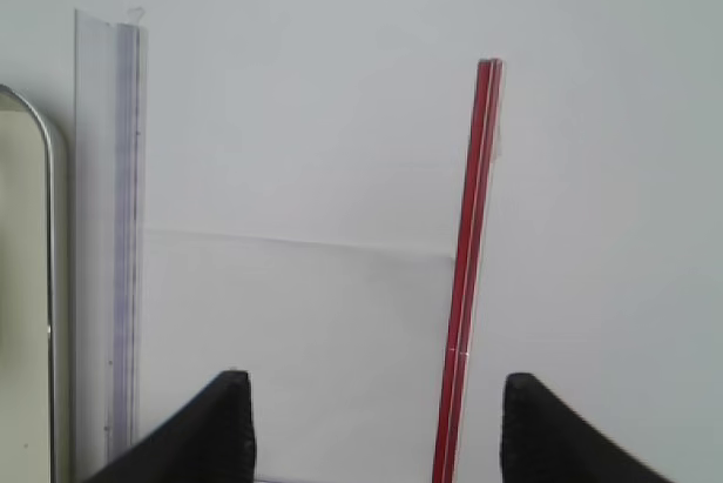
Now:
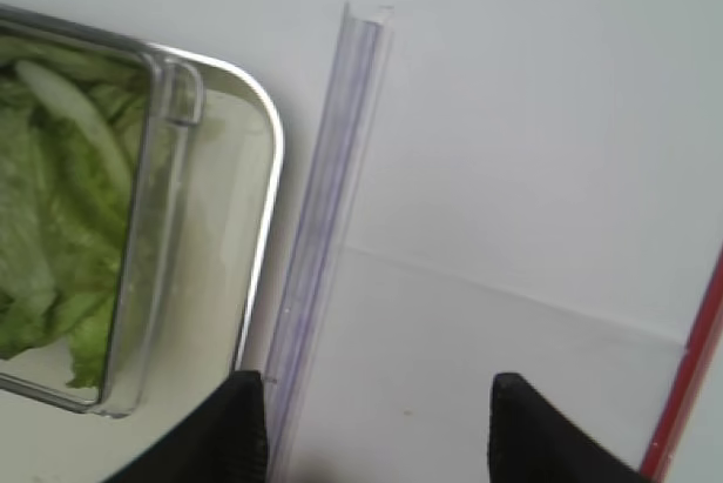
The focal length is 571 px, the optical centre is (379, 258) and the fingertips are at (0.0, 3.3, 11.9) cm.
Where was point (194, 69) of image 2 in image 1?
out of view
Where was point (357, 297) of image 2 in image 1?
[166, 272]
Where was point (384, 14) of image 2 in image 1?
[135, 16]
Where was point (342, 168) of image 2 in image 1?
[129, 156]
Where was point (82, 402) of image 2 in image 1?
out of view
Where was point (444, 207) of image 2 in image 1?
[226, 176]
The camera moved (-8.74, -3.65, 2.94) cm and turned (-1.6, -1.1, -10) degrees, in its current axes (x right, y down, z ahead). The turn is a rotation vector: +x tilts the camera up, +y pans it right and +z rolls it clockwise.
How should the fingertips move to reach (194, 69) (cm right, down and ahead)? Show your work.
Match in image 1: out of view, so can't triangulate
Depth ~ 22.3 cm
Right of the camera = (x - centre x) * depth / focal length = (194 - 379) * 22.3 / 571 = -7.2 cm
Down from the camera = (y - centre y) * depth / focal length = (69 - 258) * 22.3 / 571 = -7.4 cm
Offset = (right, down, depth) - fingertips = (-7.2, -7.4, 22.3) - (0.0, 3.3, 11.9) = (-7.2, -10.7, 10.4) cm
Between the fingers? no
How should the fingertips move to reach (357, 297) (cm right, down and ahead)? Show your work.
Match in image 1: (166, 272)
Lens distortion: small
Without the rotation = (166, 272) rotated by (1.6, 1.1, 10) degrees = (180, 220)
Shift in x = 180 - 357 = -177 px
Pixels from centre = 180 - 379 = -199 px
Depth = (focal length * move right - pixels from centre * move ahead) / shift = (571 * (-8.74) - (-199) * 2.94) / (-177) = (-4990.54 - (-585.06)) / (-177) = -4405.48 / (-177) = 24.9 cm
Right of the camera = (x - centre x) * depth / focal length = (357 - 379) * 24.9 / 571 = -1.0 cm
Down from the camera = (y - centre y) * depth / focal length = (297 - 258) * 24.9 / 571 = 1.7 cm
Offset = (right, down, depth) - fingertips = (-1.0, 1.7, 24.9) - (0.0, 3.3, 11.9) = (-1.0, -1.6, 13.0) cm
Between the fingers? no
